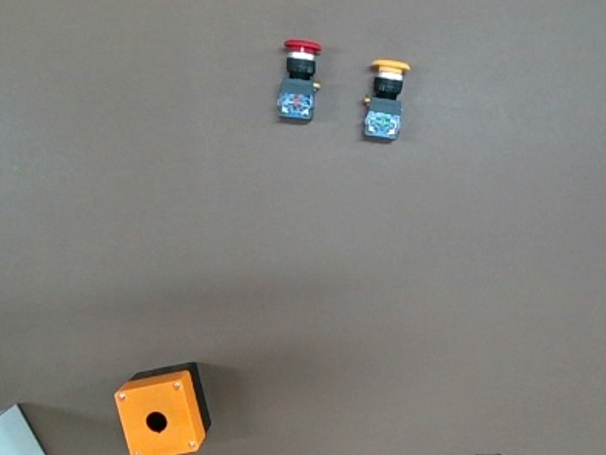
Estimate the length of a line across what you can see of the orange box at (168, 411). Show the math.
Physical span: about 8.7 cm
Edges: (122, 423), (206, 402)
Span in pixels = sqrt((206 - 122)^2 + (423 - 402)^2) = 87 px
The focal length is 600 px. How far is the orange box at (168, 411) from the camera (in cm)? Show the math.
Depth = focal length * physical span / span in pixels = 600 * 8.7 / 87 = 60.0 cm
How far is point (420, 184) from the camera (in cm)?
63.6
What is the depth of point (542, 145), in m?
0.630
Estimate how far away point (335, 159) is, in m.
0.634
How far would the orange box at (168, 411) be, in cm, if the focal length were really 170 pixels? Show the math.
Depth = focal length * physical span / span in pixels = 170 * 8.7 / 87 = 17.0 cm
